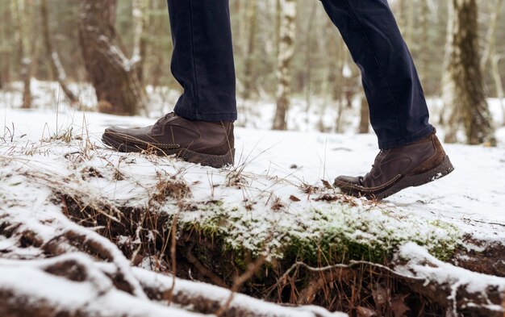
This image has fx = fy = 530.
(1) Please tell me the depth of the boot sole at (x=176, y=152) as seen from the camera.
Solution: about 124.8 cm
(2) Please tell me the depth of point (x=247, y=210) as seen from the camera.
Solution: about 104.6 cm
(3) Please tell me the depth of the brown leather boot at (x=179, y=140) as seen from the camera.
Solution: about 123.9 cm
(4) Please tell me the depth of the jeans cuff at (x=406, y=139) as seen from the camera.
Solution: about 118.5 cm
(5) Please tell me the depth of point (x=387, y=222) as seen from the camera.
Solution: about 105.4 cm
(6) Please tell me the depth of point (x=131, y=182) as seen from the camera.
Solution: about 107.7 cm
